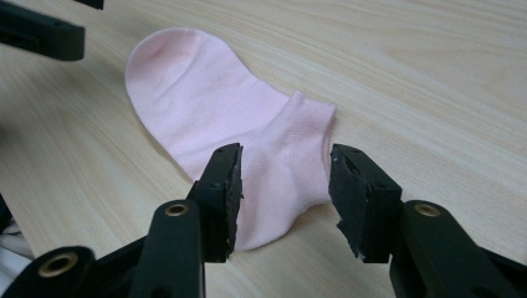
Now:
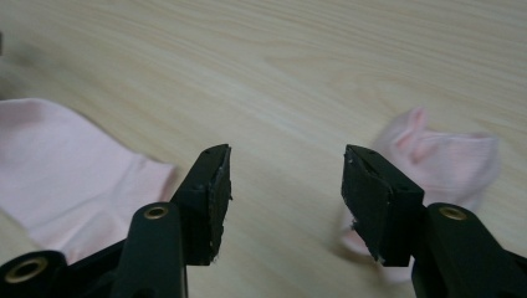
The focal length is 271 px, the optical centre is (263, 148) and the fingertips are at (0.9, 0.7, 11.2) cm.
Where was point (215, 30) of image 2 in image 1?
[317, 15]
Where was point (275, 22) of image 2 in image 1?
[395, 5]
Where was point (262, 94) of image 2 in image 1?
[388, 97]
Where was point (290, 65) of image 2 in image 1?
[423, 59]
